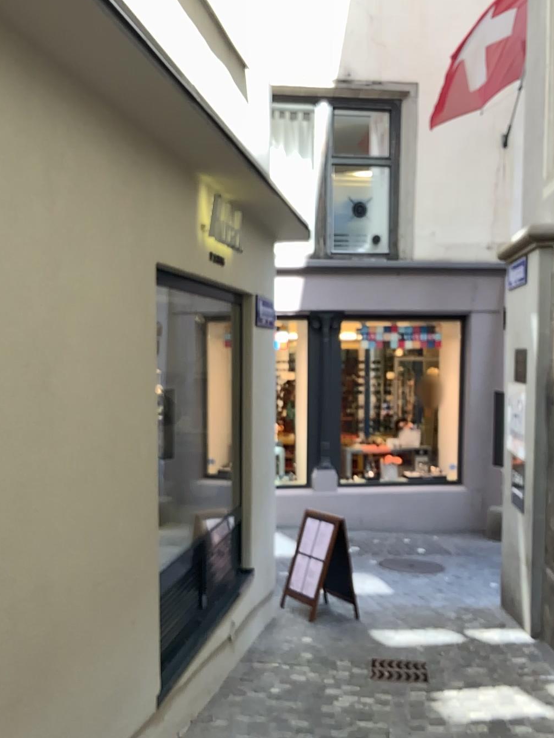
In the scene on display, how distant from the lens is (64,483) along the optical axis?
2.83 m

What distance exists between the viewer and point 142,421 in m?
3.44

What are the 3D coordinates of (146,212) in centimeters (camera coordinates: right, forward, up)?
(-53, 367, 64)

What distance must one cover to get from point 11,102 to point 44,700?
175cm

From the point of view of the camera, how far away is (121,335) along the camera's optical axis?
10.9 ft

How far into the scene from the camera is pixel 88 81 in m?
2.88

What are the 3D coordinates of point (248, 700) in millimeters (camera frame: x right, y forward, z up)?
(-152, 4698, -1798)

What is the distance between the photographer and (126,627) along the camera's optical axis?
136 inches

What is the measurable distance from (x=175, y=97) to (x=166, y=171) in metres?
0.94

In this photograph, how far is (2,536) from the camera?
94.2 inches

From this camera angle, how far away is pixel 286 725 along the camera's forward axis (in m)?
4.35

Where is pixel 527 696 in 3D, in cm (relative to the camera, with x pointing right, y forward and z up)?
(140, 483, -183)

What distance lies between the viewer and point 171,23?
4.13m

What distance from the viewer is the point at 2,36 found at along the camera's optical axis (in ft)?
7.93
